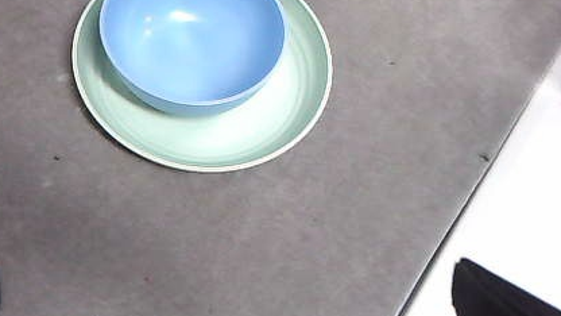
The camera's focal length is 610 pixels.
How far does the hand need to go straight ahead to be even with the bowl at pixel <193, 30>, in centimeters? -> 39.4 centimeters.
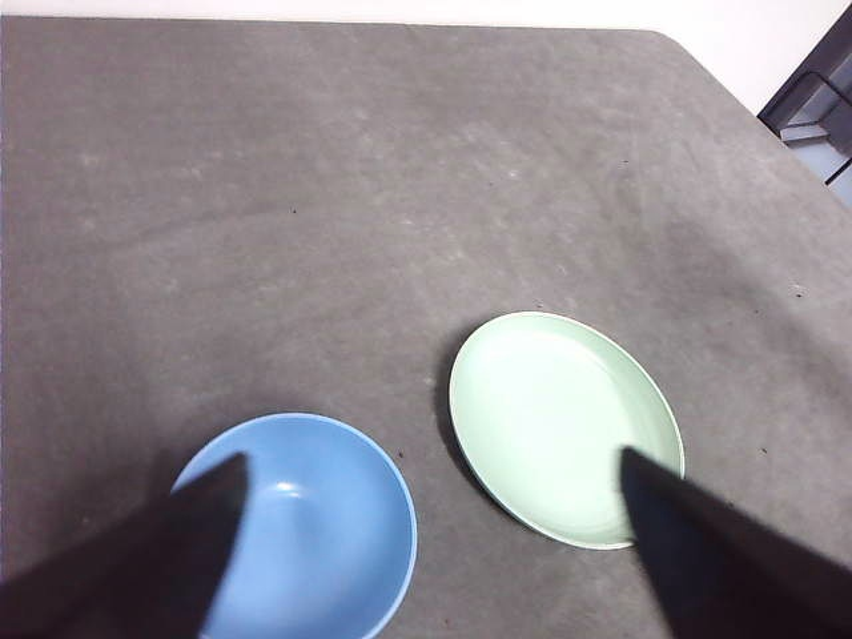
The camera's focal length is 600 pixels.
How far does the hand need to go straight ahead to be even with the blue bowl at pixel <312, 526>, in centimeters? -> 20.5 centimeters.
